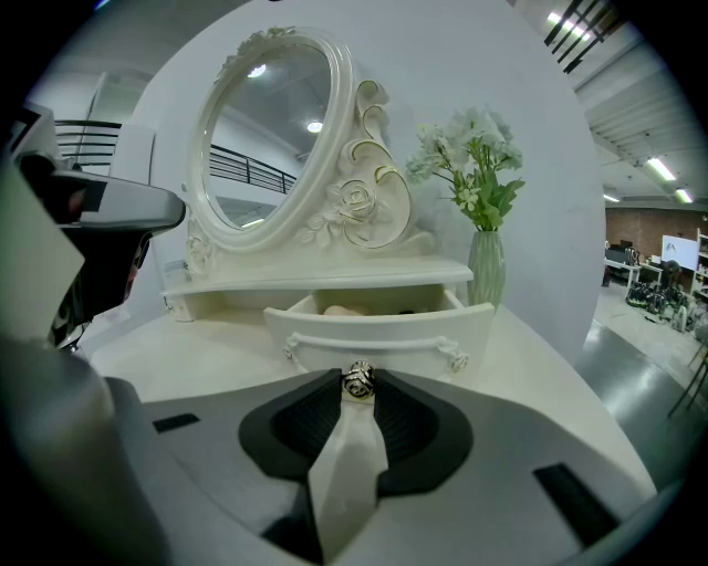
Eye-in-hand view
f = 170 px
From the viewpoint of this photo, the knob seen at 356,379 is 0.100 m away.
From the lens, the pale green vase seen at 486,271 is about 0.185 m away.
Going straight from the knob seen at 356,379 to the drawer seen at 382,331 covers 0.036 m.
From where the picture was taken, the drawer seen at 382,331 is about 0.105 m away.
